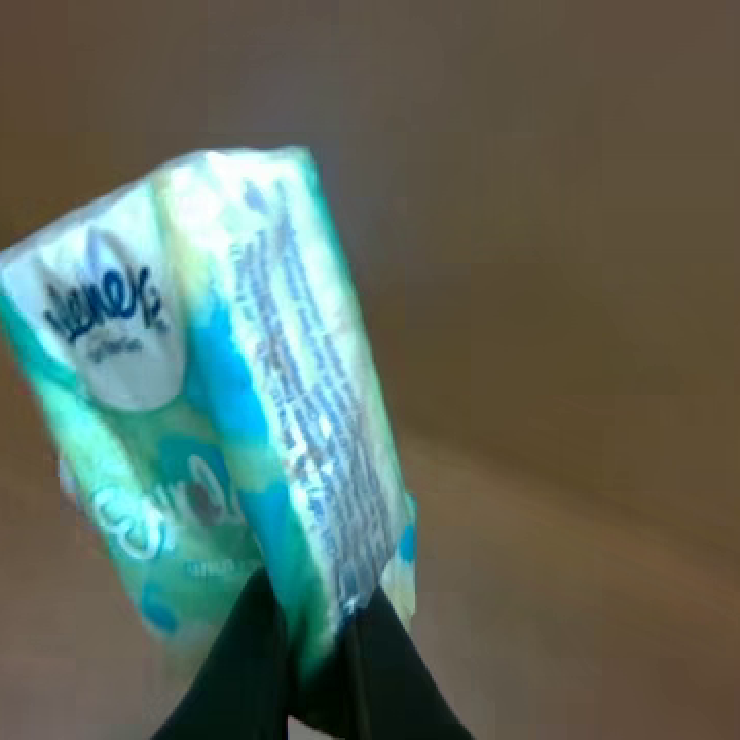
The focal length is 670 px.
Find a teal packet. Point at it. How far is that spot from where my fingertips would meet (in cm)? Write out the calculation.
Where the fingertips would meet: at (331, 611), depth ≈ 9.5 cm
Teal packet: at (171, 301), depth ≈ 7.3 cm
Forward = object depth - fingertip depth = 7.3 - 9.5 = -2.2 cm
Right of the fingertips ≈ -1.7 cm
Down from the fingertips ≈ -4.2 cm
Distance = sqrt(forward^2 + right^2 + down^2) = sqrt((-2.2)^2 + (-1.7)^2 + (-4.2)^2) = 5.0 cm
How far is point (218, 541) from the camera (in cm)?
8.8
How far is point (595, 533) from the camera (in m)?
0.527
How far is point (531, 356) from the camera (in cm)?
43.9
